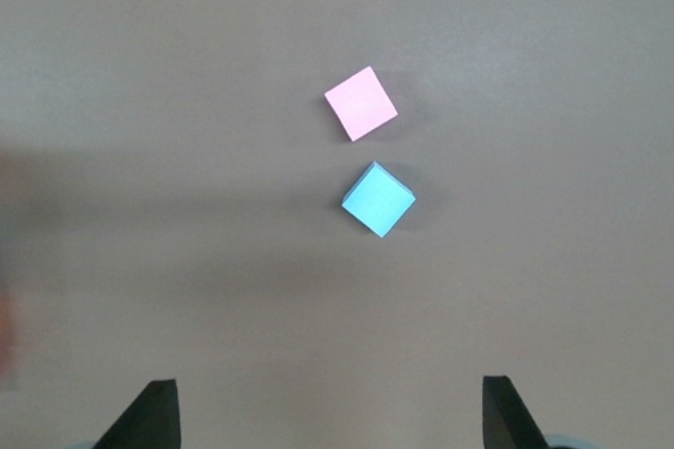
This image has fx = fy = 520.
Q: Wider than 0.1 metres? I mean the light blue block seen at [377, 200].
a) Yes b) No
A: b) No
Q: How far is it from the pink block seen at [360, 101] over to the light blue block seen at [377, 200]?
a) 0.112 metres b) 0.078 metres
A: a) 0.112 metres
